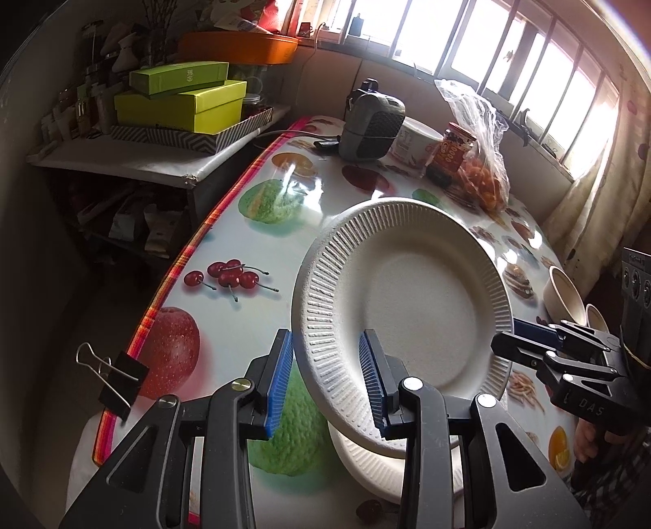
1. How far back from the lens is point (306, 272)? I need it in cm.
13.3 cm
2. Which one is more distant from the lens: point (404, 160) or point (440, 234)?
Point (404, 160)
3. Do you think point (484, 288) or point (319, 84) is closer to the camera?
Point (484, 288)
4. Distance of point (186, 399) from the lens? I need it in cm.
14.3 cm
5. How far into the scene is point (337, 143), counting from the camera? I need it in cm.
41.5 cm
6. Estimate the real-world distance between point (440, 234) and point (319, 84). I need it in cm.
63.4 cm
